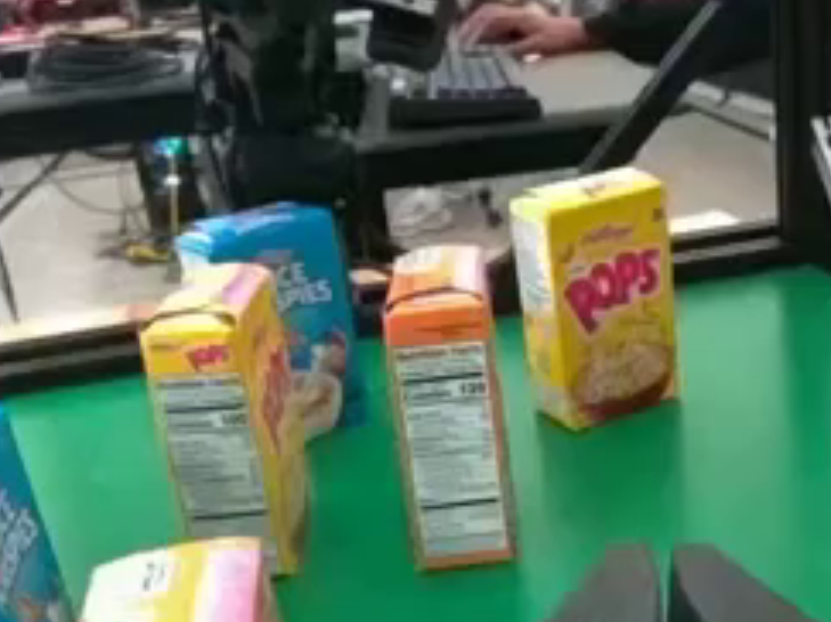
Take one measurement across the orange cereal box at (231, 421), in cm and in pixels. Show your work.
True size ≈ 6.1 cm
Edges: (159, 433), (294, 412)
Apparent size = √((294 − 159)² + (433 − 412)²) = 137 px
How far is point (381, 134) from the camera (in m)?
1.194
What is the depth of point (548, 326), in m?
0.585
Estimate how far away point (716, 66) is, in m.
0.803
